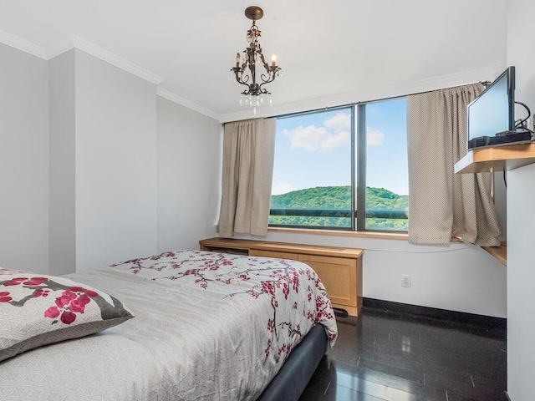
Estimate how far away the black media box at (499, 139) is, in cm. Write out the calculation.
Edge pixels: (467, 143), (531, 135)
Physical span ≈ 25.3 cm
Span in the image = √((531 − 467)² + (143 − 135)²) = 64 px
Focal length ≈ 270 px
Distance from the camera = focal length × physical span ÷ span in the image = 270 × 25.3 ÷ 64 = 106.7 cm
